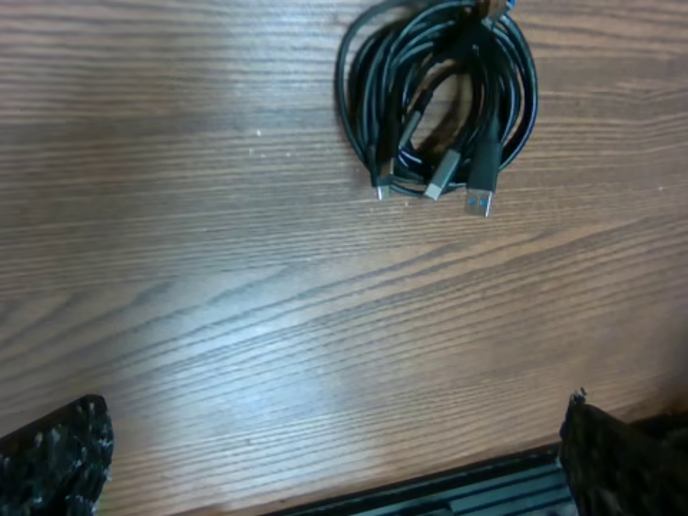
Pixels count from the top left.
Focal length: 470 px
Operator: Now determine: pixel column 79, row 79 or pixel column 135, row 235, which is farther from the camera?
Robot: pixel column 135, row 235
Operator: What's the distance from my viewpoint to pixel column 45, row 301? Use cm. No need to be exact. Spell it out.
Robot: twenty-five centimetres
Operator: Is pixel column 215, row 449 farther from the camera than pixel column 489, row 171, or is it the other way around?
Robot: pixel column 215, row 449
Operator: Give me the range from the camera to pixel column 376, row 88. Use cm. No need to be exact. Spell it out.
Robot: twenty-four centimetres
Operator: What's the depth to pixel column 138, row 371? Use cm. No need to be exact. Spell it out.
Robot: twenty-eight centimetres
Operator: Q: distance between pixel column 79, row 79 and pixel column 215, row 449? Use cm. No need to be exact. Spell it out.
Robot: twenty-four centimetres
